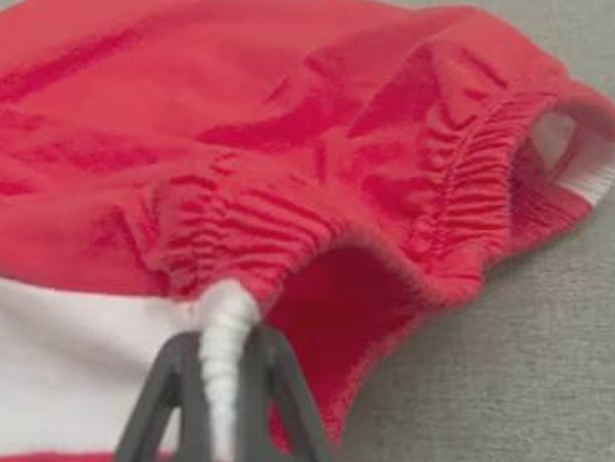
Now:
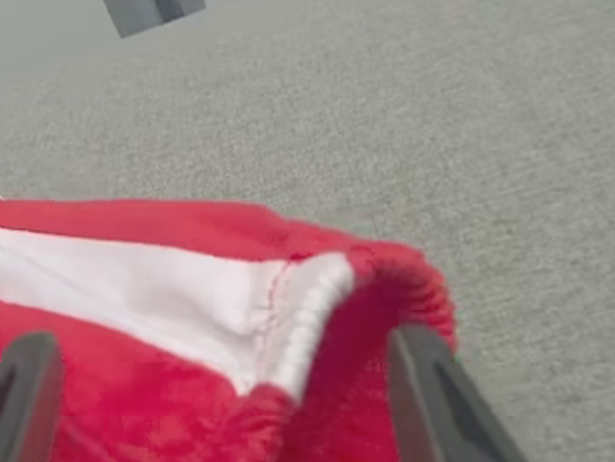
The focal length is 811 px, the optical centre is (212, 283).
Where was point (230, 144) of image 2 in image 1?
[549, 23]
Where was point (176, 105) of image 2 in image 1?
out of view
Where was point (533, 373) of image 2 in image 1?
out of view
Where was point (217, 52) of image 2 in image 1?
out of view
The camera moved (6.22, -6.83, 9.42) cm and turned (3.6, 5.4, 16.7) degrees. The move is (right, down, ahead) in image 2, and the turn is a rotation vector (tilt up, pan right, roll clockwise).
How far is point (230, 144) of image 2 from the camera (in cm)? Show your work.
Same point in image 1: (549, 23)
Lens distortion: small
Without the rotation = (549, 23) rotated by (-3.6, -5.4, -16.7) degrees = (381, 14)
Parallax in x = 381 - 230 = 151 px
Pixels from centre = 381 - 212 = 169 px
Depth = (focal length · move right - pixels from centre · move ahead) / parallax = (811 · 6.22 - 169 · 9.42) / 151 = (5044.42 - 1591.98) / 151 = 3452.44 / 151 = 22.9 cm
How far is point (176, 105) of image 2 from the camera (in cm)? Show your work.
Same point in image 1: out of view, so can't triangulate
Depth by eye ≈ 25.4 cm
